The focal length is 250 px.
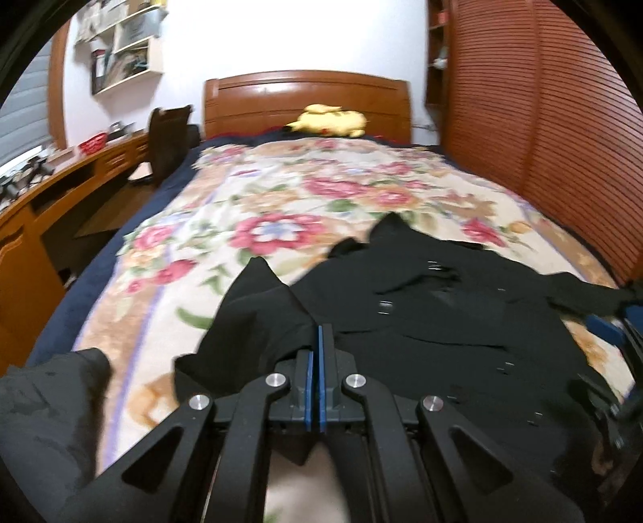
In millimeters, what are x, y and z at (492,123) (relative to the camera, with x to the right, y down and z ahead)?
(893, -744, 878)

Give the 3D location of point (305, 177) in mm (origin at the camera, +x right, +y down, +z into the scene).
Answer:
(-51, -326, 855)

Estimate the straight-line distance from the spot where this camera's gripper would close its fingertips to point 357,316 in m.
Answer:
0.197

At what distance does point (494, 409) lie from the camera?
0.662 feet

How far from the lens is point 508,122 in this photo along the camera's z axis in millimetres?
765

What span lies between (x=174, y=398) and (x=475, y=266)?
52.5 cm

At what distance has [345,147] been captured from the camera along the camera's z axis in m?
1.238

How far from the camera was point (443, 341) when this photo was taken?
29.3cm

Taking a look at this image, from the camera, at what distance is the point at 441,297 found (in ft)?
1.182

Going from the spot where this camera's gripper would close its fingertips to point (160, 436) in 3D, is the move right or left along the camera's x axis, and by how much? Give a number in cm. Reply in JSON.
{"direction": "left", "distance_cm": 4.4}

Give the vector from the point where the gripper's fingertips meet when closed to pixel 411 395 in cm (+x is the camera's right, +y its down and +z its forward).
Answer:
(10.2, 10.6, 10.2)

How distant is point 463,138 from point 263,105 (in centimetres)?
127.1

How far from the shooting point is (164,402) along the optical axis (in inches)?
8.47

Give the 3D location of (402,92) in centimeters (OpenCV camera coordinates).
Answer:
(61.2, -128.5, 140.8)

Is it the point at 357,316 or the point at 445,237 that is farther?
the point at 445,237

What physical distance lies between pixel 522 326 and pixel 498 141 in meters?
1.092

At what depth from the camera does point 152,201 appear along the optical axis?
0.698m

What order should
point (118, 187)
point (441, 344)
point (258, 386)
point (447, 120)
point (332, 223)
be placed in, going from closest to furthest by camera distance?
point (258, 386), point (441, 344), point (332, 223), point (118, 187), point (447, 120)

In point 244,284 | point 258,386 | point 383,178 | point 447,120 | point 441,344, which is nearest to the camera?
point 258,386

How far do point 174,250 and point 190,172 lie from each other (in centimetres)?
66.1

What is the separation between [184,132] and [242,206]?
33.75 inches

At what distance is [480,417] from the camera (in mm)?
198

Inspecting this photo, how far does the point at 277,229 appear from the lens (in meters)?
0.533

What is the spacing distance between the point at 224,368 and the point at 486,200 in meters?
0.885

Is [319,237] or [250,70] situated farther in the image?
[250,70]

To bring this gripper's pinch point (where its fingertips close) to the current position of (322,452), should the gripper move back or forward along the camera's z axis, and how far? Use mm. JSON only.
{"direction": "forward", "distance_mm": 61}

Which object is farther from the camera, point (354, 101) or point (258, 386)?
point (354, 101)
